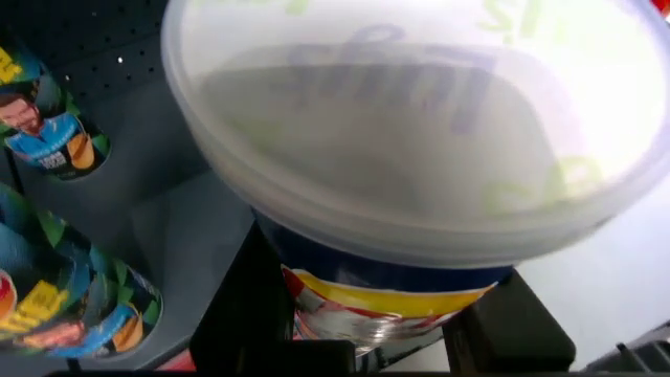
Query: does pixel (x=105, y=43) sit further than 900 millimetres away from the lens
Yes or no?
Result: No
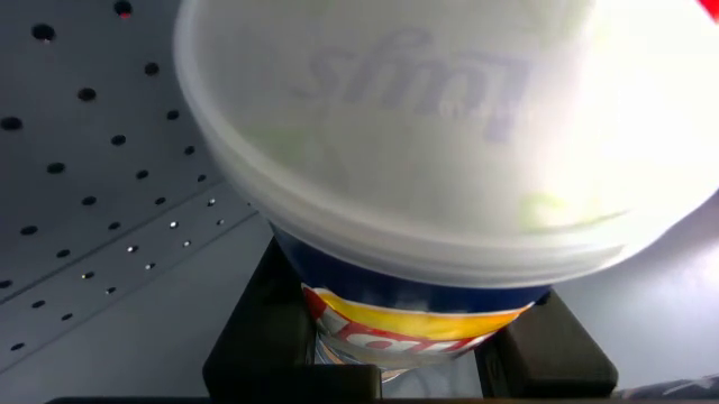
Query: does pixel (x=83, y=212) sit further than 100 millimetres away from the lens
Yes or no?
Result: Yes
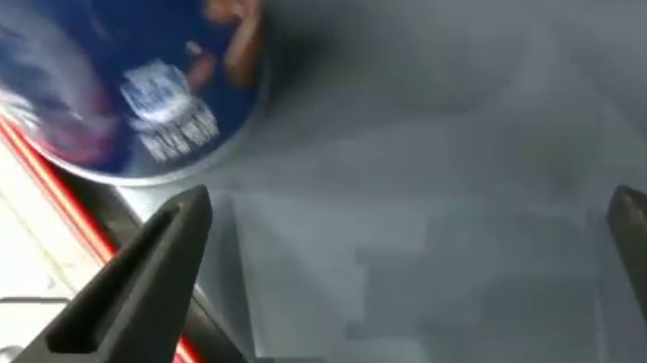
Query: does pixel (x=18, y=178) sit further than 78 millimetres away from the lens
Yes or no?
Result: Yes
